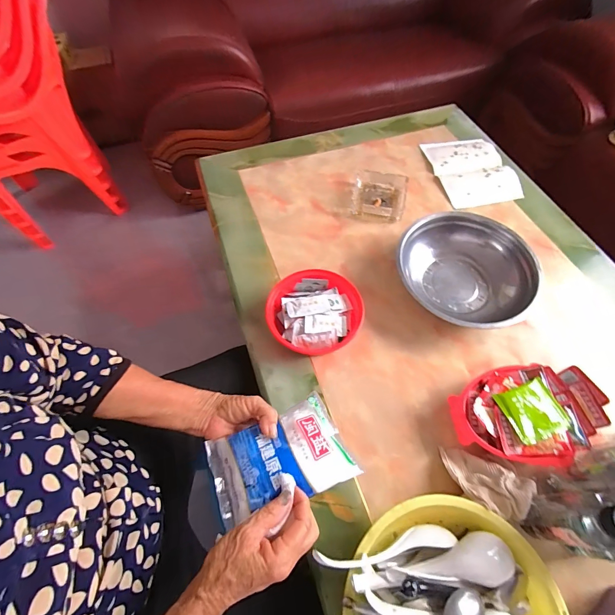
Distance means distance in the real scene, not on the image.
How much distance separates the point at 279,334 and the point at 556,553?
0.508 meters

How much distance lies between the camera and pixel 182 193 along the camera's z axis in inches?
53.27

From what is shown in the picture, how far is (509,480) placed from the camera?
17.32 inches

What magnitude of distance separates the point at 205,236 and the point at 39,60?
0.721m

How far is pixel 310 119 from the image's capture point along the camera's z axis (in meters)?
1.245

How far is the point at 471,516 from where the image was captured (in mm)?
423

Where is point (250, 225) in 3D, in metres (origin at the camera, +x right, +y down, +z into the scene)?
(-0.130, -0.185, 0.748)

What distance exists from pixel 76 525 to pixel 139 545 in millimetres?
104

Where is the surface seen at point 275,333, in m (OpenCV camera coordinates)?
(-0.057, 0.047, 0.579)

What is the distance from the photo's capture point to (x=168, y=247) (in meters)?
1.477

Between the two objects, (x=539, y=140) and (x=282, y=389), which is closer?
(x=282, y=389)

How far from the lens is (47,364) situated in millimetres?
328

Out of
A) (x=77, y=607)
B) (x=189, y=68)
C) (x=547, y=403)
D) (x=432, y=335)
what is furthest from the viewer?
(x=189, y=68)

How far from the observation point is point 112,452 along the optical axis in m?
0.392

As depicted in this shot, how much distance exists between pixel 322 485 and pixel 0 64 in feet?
4.615

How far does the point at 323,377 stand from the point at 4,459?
16.45 inches

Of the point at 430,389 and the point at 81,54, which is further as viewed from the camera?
the point at 81,54

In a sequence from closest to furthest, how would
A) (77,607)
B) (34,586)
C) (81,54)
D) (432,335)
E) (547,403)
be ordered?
(34,586) → (77,607) → (547,403) → (432,335) → (81,54)

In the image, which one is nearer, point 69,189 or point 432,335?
point 432,335

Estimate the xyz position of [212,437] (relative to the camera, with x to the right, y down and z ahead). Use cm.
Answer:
(-11.8, 16.1, 40.5)

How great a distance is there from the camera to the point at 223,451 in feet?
1.284

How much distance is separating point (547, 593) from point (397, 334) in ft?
1.275

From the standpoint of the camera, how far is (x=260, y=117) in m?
1.180
